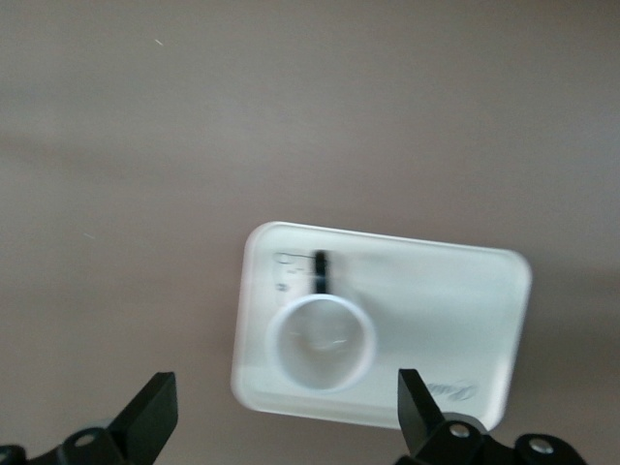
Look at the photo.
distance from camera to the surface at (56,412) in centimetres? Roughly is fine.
Roughly 44 centimeters from the viewpoint.

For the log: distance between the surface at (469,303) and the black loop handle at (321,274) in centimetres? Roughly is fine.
Roughly 17 centimeters in a straight line.

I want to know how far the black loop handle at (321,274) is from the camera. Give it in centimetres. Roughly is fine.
Roughly 41 centimeters.

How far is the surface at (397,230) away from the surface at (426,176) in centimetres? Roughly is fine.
About 6 centimeters.

